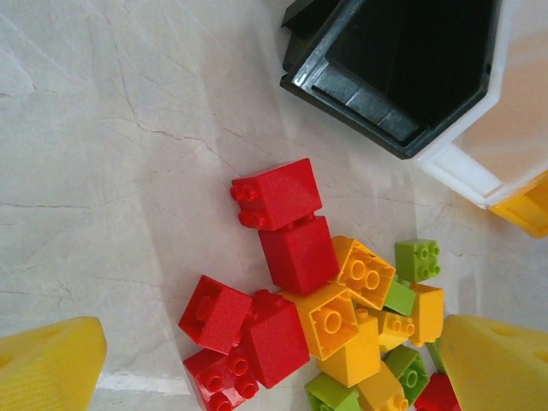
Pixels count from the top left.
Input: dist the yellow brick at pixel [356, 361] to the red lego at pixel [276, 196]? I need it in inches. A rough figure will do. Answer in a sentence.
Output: The actual distance between the yellow brick at pixel [356, 361] and the red lego at pixel [276, 196] is close to 5 inches.
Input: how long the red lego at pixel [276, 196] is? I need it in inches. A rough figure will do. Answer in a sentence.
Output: Based on the photo, the length of the red lego at pixel [276, 196] is estimated at 2 inches.
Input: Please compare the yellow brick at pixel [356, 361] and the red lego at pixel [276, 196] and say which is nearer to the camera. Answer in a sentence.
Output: Between the red lego at pixel [276, 196] and the yellow brick at pixel [356, 361], the nearer to the camera turns out to be the red lego.
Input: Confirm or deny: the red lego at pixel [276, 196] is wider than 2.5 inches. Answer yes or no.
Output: no
